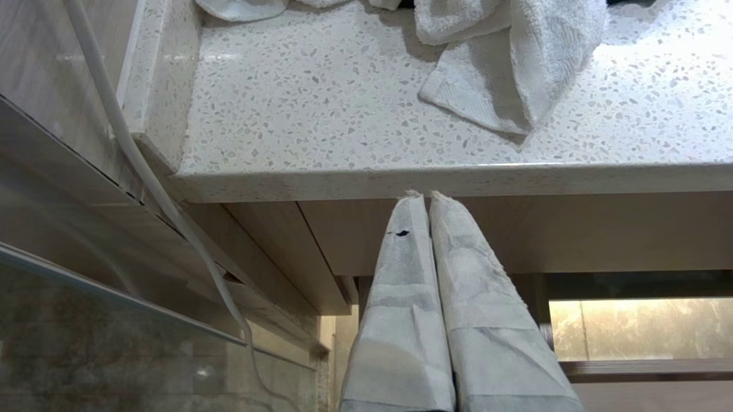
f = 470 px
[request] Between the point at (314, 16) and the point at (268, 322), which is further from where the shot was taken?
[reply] the point at (268, 322)
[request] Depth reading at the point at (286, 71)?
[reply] 0.270 m
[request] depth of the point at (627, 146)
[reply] 0.242 m
